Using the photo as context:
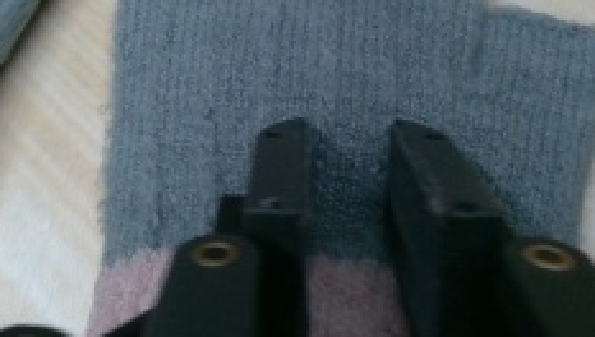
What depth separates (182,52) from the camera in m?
0.109

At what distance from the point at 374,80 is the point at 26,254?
0.081m

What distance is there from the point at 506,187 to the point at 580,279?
35 mm

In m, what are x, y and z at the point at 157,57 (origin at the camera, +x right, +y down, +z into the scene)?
(-0.028, -0.022, 0.108)

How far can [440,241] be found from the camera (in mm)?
69

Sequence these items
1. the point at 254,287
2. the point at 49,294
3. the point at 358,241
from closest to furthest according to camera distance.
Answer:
the point at 254,287 → the point at 358,241 → the point at 49,294

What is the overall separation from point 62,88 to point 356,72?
0.070 m

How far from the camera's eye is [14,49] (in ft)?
0.433

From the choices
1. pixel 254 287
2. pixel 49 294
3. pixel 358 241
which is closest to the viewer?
pixel 254 287

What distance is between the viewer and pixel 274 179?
0.256 feet

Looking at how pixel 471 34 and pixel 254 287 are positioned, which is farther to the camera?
pixel 471 34

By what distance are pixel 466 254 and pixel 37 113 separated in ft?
0.335

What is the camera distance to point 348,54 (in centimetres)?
10.7

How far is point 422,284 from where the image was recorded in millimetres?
76

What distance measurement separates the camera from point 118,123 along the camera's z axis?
0.109 m

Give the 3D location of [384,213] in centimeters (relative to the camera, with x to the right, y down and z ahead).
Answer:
(1.5, 0.7, 9.5)

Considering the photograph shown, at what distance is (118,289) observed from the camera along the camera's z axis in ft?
0.304

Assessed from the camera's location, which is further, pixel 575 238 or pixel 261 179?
pixel 575 238

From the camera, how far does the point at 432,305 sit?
7.1 cm

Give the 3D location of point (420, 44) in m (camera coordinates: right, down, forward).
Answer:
(0.024, -0.024, 0.107)

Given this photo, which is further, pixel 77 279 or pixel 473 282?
pixel 77 279

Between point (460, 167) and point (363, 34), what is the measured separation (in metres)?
0.040
